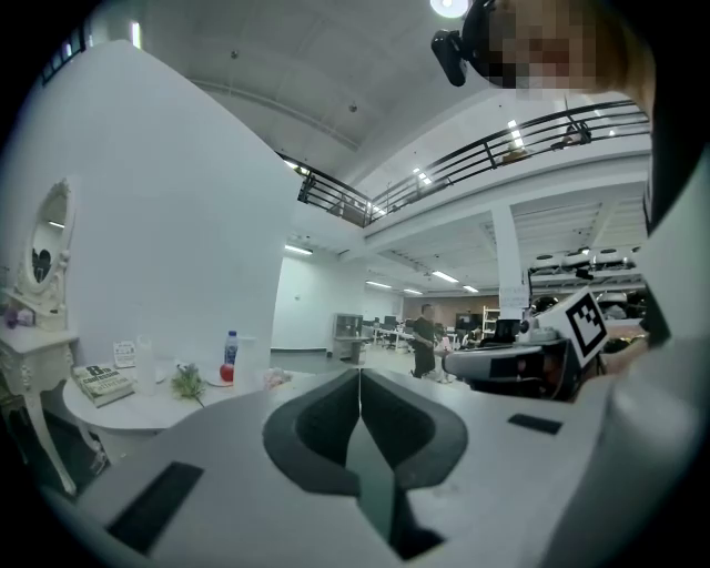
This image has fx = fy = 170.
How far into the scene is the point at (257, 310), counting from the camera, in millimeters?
It's about 886 mm away.
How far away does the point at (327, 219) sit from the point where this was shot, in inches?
Roughly 114.7 in.
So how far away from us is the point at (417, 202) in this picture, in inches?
I'd estimate 92.2 in.
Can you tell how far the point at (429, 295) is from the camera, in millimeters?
The point at (429, 295) sits about 5328 mm away.
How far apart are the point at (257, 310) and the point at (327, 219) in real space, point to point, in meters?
Roughly 2.448 m.
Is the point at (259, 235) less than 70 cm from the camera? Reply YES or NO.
NO
